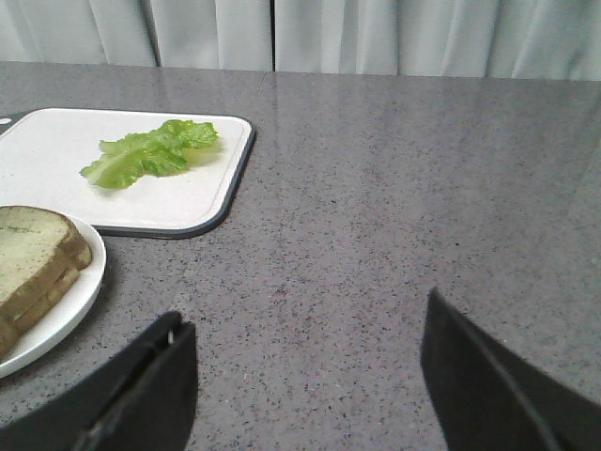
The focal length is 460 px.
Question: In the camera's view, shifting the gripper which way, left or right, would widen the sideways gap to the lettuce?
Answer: Right.

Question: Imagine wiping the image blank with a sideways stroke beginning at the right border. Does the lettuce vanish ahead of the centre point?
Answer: No.

